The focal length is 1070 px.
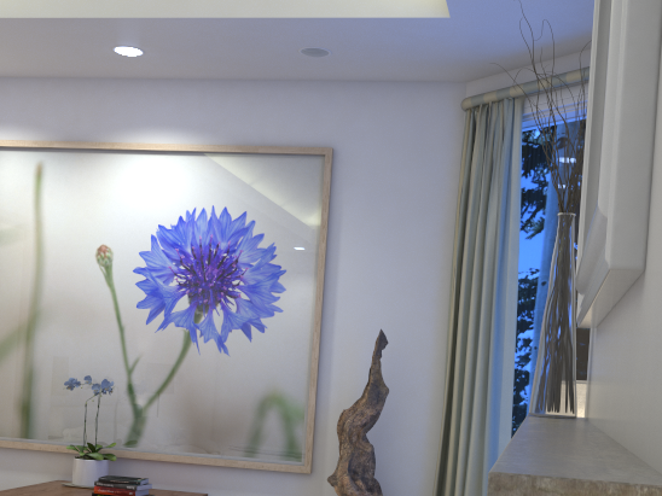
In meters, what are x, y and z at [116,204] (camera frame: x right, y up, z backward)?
(-1.00, 0.20, -5.06)

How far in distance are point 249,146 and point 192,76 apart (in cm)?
42

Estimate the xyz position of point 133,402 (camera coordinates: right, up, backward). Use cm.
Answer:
(-92, -72, -492)

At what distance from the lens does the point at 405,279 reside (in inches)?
187

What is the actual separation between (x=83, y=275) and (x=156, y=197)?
51 cm

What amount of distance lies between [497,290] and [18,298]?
2281 millimetres

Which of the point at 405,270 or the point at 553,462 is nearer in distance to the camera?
the point at 553,462

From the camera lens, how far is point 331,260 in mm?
4832

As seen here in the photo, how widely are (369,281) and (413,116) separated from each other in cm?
76

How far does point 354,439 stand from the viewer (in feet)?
14.7

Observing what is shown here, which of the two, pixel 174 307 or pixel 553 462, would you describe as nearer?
pixel 553 462

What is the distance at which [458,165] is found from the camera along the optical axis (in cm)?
477

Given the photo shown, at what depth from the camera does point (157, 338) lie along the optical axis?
493cm

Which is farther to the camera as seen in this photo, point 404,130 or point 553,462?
point 404,130

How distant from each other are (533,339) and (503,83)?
3.58 ft

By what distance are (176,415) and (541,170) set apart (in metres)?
1.95

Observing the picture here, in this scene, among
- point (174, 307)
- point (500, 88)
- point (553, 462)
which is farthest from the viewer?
point (174, 307)

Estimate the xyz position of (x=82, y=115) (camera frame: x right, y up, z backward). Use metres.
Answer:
(-1.17, 0.62, -5.16)

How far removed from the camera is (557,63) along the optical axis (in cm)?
438

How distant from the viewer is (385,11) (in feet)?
13.3

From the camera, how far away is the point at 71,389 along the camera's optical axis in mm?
4858

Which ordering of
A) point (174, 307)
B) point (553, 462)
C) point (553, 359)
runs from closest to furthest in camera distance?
point (553, 462) < point (553, 359) < point (174, 307)

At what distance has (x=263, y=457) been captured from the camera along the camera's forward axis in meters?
4.76
